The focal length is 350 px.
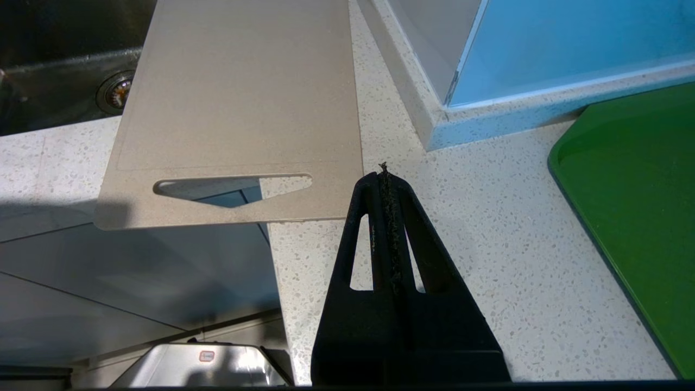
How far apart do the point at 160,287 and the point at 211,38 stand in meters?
0.448

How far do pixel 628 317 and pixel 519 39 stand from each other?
0.826 ft

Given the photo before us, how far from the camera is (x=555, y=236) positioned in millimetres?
331

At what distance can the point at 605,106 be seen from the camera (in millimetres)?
377

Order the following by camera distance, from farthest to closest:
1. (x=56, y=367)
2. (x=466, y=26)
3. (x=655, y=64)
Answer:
(x=56, y=367), (x=655, y=64), (x=466, y=26)

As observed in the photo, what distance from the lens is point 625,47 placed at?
1.065ft

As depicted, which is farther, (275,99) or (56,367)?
(56,367)

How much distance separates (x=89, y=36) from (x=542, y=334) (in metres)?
0.894

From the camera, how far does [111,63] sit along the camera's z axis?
72.4cm

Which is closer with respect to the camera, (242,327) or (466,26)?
(466,26)

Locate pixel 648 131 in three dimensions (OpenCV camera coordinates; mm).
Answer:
(342, -75, 394)

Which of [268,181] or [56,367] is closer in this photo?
[268,181]

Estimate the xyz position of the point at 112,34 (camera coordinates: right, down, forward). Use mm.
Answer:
(-473, -325, 693)

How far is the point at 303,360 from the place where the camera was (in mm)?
271

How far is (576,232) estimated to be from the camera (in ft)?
1.094

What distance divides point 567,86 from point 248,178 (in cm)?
34.0

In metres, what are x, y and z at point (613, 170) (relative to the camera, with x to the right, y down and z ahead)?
(0.284, -0.029, 0.372)

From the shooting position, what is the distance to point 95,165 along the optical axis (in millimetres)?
352

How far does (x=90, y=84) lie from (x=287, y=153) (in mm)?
608

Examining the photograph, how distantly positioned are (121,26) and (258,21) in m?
0.420

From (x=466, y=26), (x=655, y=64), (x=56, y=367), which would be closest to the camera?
(x=466, y=26)

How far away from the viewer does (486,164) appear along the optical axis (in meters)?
0.367

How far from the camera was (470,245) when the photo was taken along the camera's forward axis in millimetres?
323
